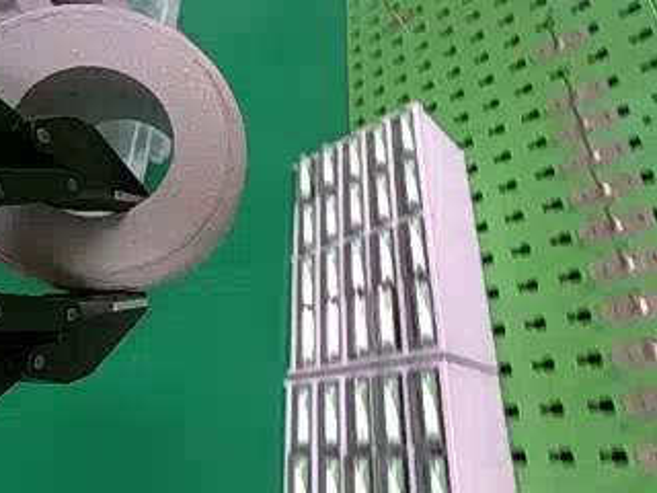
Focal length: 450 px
- the surface at (506, 395) depth: 54.1 centimeters
- sensor-to-surface at (655, 27) distance: 57.1 centimeters
- Euclidean the surface at (655, 27)–the surface at (454, 153): 29.0 centimeters
- foreground pick, the surface at (163, 459) vs the surface at (397, 210): the surface at (163, 459)
- viewer distance to the surface at (454, 153): 65.7 centimeters
- closer to viewer the surface at (337, 245) vs the surface at (142, 372): the surface at (142, 372)
- 3D distance between the surface at (397, 210) and the surface at (163, 459): 37.1 centimeters
